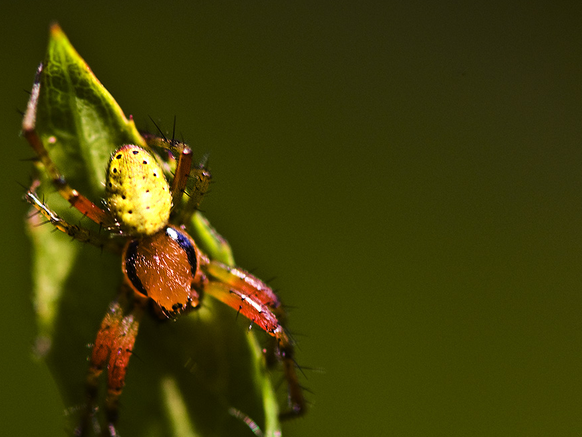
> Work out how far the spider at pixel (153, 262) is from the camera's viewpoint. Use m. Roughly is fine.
0.03 metres or so.
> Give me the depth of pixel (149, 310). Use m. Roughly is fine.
It's about 0.03 metres away.
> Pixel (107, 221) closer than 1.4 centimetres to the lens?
nope
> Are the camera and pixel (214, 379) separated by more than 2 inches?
nope
